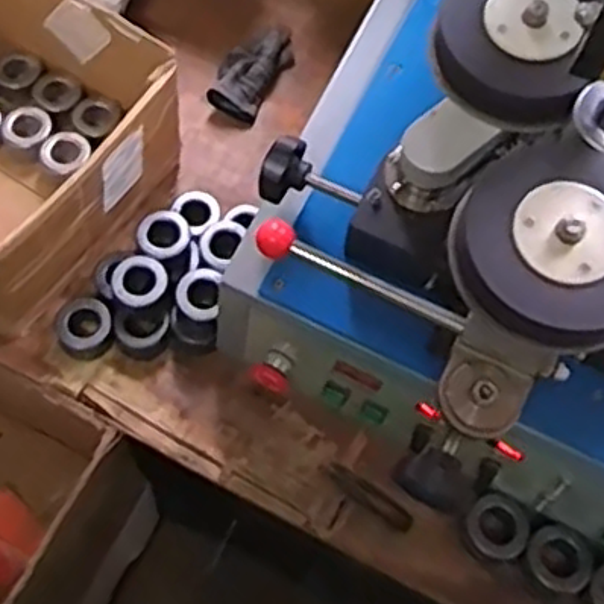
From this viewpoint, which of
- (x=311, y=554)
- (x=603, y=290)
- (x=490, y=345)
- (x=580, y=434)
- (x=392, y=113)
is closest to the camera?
(x=603, y=290)

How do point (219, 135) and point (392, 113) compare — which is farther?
point (219, 135)

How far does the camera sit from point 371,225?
763mm

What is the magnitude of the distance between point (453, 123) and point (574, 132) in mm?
117

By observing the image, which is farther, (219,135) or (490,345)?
(219,135)

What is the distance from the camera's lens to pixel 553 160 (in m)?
0.614

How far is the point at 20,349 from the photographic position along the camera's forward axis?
96.0cm

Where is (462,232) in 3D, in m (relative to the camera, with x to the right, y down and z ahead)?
(0.108, -0.048, 0.605)

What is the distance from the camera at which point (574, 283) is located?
0.581 m

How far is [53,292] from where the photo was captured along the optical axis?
949 millimetres

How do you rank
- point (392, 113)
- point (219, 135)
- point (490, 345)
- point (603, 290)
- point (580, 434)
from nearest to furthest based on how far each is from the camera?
point (603, 290) < point (490, 345) < point (580, 434) < point (392, 113) < point (219, 135)

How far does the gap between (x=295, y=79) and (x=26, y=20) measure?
14.22 inches

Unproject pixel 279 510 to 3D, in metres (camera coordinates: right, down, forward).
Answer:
(-0.024, 0.207, 0.911)

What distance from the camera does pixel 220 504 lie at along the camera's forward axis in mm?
1449

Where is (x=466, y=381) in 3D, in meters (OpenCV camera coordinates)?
(0.120, 0.057, 0.668)

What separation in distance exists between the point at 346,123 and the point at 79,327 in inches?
14.16

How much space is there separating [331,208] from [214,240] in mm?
182

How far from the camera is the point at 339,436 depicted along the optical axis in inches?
37.35

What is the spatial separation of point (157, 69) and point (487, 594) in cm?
62.8

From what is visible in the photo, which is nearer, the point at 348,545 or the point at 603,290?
the point at 603,290

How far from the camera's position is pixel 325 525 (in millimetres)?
910

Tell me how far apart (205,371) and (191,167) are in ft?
0.879

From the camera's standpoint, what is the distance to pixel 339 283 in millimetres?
793
